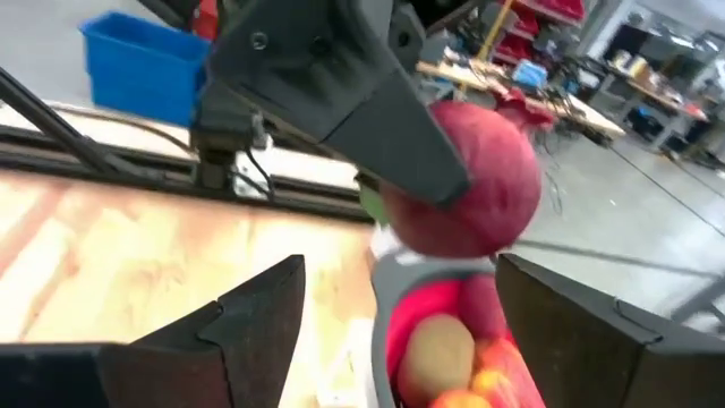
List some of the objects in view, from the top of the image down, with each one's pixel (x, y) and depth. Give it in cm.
1. red storage bin: [527, 23]; 475.8 cm
2. red storage bin: [513, 47]; 475.4 cm
3. blue plastic bin: [528, 73]; 248.2 cm
4. wooden workbench: [666, 102]; 507.2 cm
5. wooden workbench: [79, 261]; 41.3 cm
6. gray basket: [393, 280]; 24.7 cm
7. brown potato: [438, 356]; 23.2 cm

